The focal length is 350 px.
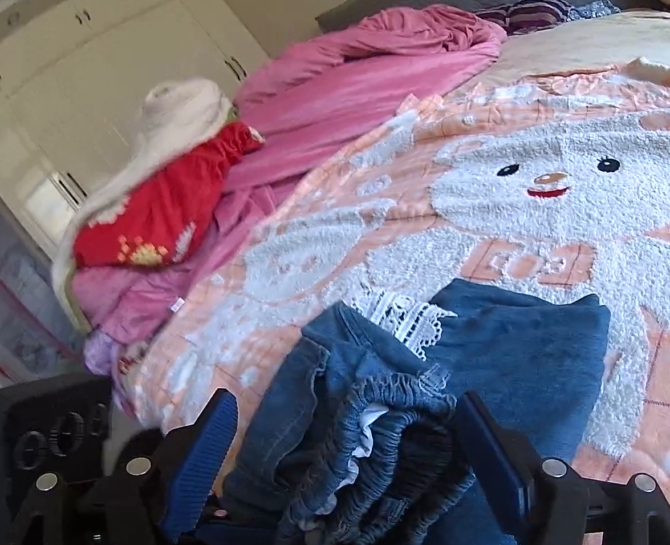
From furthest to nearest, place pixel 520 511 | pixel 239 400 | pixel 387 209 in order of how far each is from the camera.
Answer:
pixel 387 209 → pixel 239 400 → pixel 520 511

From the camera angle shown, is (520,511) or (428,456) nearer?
(520,511)

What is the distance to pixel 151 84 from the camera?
6.696ft

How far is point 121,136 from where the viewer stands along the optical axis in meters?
1.931

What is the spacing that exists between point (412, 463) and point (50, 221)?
2.475 m

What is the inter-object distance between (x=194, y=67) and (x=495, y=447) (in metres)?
2.975

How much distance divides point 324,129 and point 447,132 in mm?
313

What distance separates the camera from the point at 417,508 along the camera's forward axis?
11.3 centimetres

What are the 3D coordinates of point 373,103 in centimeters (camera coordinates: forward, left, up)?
(73.5, -8.5, 38.9)

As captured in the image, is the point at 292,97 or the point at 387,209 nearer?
the point at 387,209

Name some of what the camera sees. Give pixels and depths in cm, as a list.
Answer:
- pants [492,359]: 16.6 cm
- pink duvet [349,79]: 73.3 cm
- bunched waistband [382,501]: 11.6 cm

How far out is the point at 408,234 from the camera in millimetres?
350

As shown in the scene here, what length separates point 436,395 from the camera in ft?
0.402

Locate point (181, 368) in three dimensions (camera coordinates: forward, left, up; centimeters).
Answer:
(43.1, 21.1, -12.7)

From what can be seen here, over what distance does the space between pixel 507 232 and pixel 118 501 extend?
0.301 meters

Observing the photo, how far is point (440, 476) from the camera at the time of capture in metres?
0.113

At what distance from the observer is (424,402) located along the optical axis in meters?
0.121

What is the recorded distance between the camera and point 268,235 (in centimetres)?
59.1
